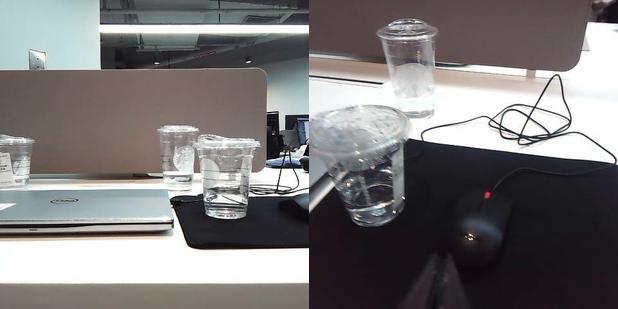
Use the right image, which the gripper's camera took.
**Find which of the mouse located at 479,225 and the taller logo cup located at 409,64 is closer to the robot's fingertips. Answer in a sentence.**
Between the mouse located at 479,225 and the taller logo cup located at 409,64, the closer to the fingers is the mouse.

